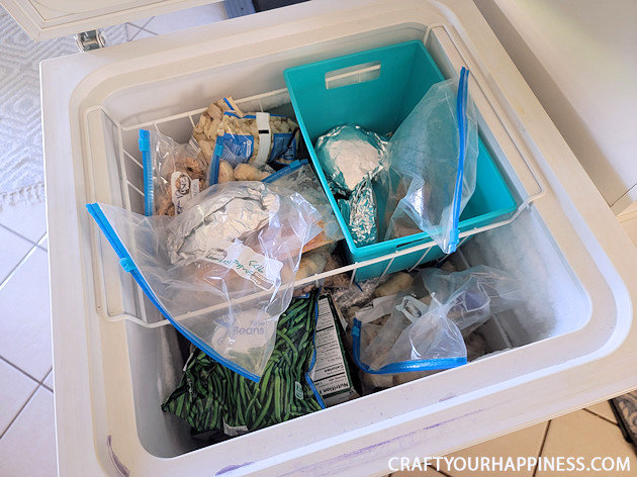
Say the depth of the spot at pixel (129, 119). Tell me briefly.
I'd estimate 31.4 in.
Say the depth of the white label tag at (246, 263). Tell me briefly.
I'd estimate 27.4 in.
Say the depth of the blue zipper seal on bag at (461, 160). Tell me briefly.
I'd estimate 27.8 in.
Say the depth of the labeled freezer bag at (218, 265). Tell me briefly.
I'd estimate 27.7 in.
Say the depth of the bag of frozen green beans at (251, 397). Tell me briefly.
I'd estimate 28.1 in.
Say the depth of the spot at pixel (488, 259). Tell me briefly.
I'd estimate 31.8 in.
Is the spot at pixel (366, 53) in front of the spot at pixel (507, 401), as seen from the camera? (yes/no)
no
